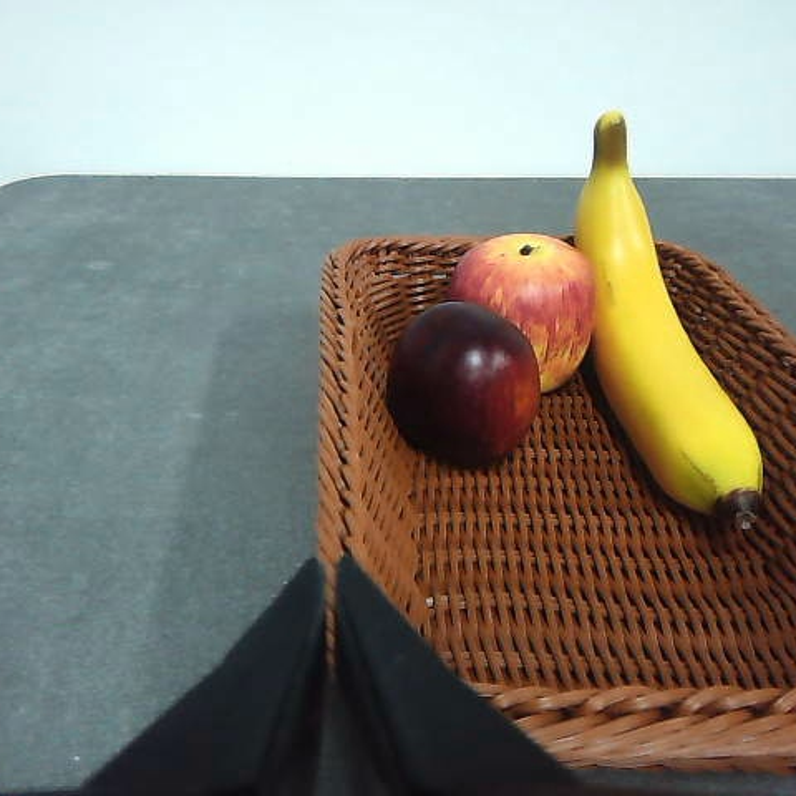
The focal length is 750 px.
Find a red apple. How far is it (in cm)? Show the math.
Pixel: (526, 274)
Opposite edges: (481, 242), (586, 345)
Size in pixels = sqrt((586 - 481)^2 + (345 - 242)^2) = 147 px
Physical size ≈ 6.8 cm
Depth = focal length * physical size / size in pixels = 750 * 6.8 / 147 = 34.7 cm
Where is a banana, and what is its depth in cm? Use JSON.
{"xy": [695, 443], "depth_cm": 28.3}
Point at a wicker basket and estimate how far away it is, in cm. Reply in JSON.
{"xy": [644, 637], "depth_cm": 25.0}
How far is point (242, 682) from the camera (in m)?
0.084
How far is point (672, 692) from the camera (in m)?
0.178
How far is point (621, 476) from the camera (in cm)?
31.8
